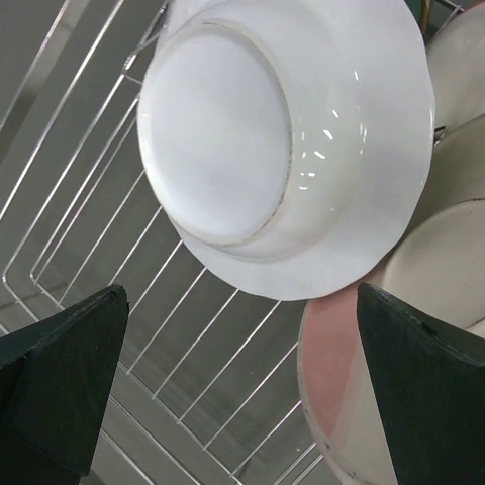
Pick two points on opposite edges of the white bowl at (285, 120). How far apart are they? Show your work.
Physical size ≈ 15.9 cm
Opposite edges: (140, 150), (430, 150)
Apparent size = 430 − 140 = 290 px
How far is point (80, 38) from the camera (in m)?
0.35
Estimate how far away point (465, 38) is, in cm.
18.5
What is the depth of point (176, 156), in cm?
22.3
